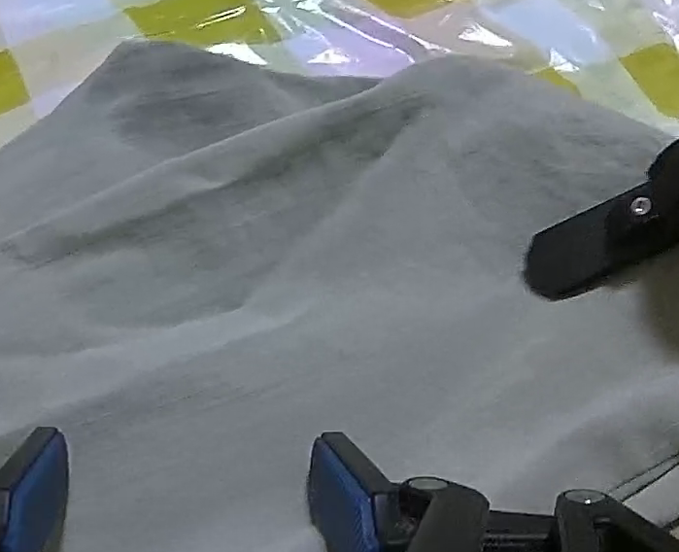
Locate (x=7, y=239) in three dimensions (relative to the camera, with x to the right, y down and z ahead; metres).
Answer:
(-0.087, -0.010, 0.178)

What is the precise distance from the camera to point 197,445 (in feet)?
0.510

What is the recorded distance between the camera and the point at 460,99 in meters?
0.232

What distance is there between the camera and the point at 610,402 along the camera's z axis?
0.166 metres

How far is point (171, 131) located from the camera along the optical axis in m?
0.214

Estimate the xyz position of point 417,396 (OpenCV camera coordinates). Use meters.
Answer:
(0.019, 0.028, 0.172)

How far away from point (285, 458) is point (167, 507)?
0.092 feet

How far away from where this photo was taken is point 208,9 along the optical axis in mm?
318

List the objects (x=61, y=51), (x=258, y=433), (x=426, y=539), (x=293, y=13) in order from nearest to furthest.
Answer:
(x=426, y=539) < (x=258, y=433) < (x=61, y=51) < (x=293, y=13)

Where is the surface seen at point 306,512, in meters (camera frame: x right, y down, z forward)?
(-0.006, 0.050, 0.148)

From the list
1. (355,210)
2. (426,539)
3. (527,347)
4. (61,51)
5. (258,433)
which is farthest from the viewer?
(61,51)

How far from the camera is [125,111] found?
0.719 ft

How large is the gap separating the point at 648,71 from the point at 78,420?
0.321m

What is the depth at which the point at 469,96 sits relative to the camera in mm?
233

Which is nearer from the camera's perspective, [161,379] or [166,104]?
[161,379]

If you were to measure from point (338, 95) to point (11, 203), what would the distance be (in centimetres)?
10.8

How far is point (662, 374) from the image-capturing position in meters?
0.168

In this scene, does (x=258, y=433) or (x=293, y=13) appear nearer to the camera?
(x=258, y=433)

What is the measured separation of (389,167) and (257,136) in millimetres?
40

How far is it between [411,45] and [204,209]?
0.163m

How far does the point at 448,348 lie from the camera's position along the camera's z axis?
0.183m

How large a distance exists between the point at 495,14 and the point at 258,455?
10.77 inches
